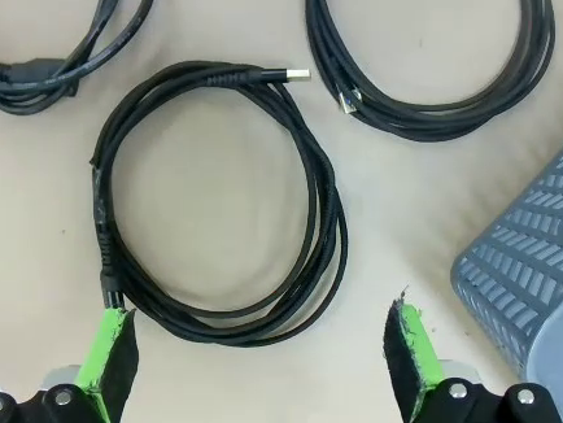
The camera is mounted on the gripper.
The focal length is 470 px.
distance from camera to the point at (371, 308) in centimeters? 29.7 cm
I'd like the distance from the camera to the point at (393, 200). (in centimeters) 28.6 cm
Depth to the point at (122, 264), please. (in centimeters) 27.5 cm
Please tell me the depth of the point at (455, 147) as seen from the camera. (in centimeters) 28.2 cm
